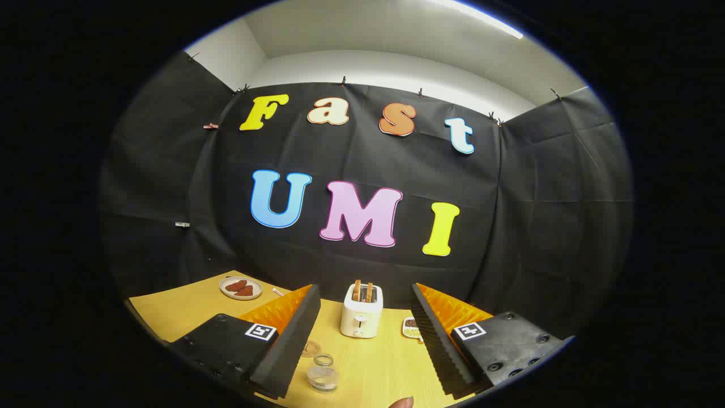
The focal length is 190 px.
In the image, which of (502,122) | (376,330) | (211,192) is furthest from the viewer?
(502,122)

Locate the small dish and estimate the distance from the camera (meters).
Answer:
(411,328), 0.533 meters

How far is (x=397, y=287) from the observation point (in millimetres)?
816

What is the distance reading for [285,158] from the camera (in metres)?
0.82

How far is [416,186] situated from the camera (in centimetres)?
85.0

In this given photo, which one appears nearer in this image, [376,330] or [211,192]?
[376,330]

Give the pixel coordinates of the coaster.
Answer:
[311,348]

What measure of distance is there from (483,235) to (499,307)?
1.592 ft

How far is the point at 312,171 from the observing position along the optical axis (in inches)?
32.42

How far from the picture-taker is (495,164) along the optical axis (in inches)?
34.94

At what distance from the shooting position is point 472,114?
2.965ft

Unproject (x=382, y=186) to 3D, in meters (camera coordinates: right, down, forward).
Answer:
(0.066, -0.130, 0.839)

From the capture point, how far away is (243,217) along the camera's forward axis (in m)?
0.79

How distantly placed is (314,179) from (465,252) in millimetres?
853

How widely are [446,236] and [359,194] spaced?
1.571 ft

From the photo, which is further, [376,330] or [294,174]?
[294,174]

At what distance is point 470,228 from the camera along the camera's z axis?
853 mm

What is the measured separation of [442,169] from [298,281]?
95.8cm

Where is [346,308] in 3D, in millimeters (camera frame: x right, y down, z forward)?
(-61, 320, 464)
